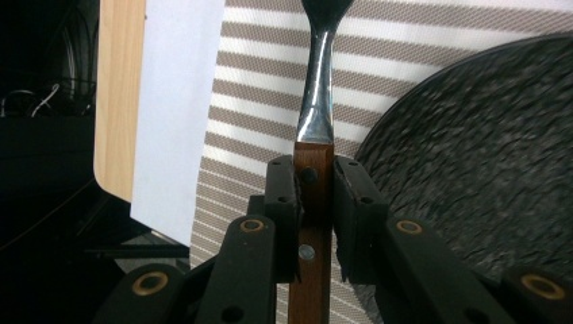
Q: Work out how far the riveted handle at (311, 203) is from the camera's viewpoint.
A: approximately 94 mm
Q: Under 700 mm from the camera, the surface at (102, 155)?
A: yes
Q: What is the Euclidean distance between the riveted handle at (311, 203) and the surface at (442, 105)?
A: approximately 114 mm
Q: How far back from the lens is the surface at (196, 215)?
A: approximately 280 mm
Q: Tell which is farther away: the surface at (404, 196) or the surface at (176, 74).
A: the surface at (176, 74)
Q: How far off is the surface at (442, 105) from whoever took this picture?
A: approximately 163 mm
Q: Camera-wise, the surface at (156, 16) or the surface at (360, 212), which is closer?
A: the surface at (360, 212)
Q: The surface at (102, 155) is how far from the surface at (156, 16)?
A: approximately 191 mm
